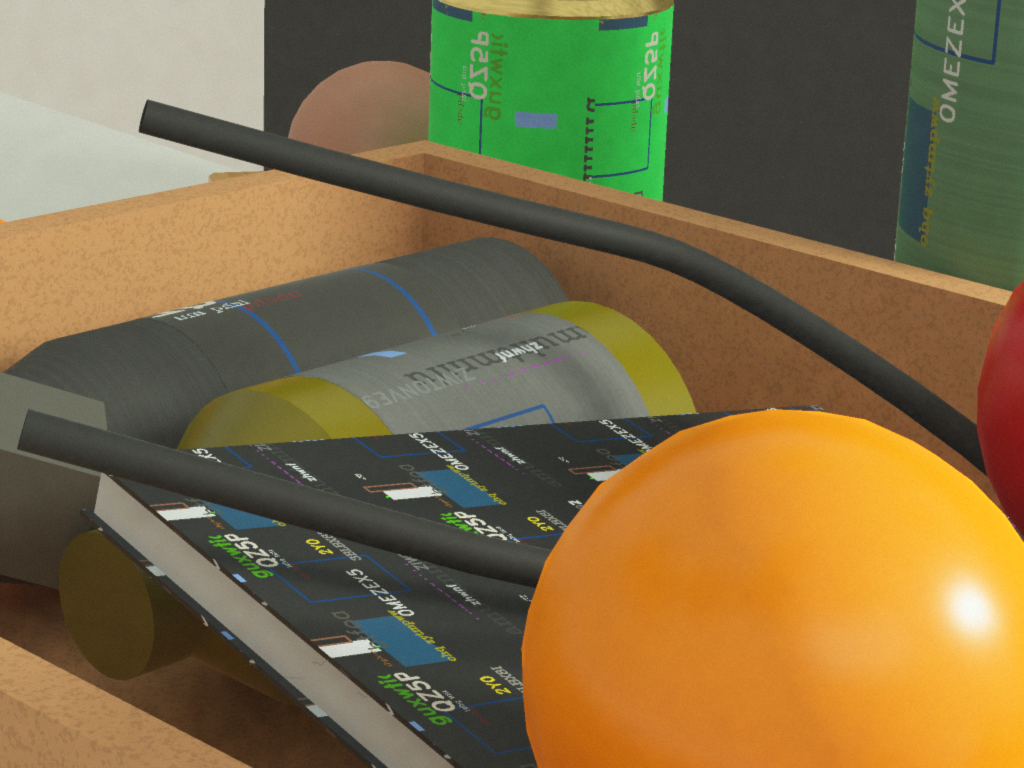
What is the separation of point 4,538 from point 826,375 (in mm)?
219

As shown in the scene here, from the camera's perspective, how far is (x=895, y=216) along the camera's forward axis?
9.770 feet

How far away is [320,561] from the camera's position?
434mm

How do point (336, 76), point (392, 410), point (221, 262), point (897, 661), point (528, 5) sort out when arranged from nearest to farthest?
point (897, 661)
point (392, 410)
point (221, 262)
point (528, 5)
point (336, 76)

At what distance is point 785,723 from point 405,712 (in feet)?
0.289

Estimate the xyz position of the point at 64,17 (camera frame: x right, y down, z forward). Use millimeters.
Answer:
(-312, -255, 1754)

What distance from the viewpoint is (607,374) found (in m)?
0.556

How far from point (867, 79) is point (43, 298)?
7.902 ft

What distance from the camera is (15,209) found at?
918mm

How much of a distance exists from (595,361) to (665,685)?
0.782 ft

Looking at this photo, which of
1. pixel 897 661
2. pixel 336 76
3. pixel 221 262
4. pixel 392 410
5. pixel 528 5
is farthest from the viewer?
pixel 336 76

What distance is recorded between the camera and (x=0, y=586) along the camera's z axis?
585 millimetres

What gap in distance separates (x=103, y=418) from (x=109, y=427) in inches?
1.68

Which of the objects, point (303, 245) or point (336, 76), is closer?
point (303, 245)

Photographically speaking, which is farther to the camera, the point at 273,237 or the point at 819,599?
the point at 273,237

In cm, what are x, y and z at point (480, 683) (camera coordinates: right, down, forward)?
(-0.5, 4.8, 40.4)

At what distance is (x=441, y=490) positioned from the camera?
477 millimetres

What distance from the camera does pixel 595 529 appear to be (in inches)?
13.44

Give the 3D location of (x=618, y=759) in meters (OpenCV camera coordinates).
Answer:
(0.014, 0.049, 0.330)

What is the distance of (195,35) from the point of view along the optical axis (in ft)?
6.017

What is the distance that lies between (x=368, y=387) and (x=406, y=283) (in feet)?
0.354

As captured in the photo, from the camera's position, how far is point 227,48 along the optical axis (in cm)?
185.7
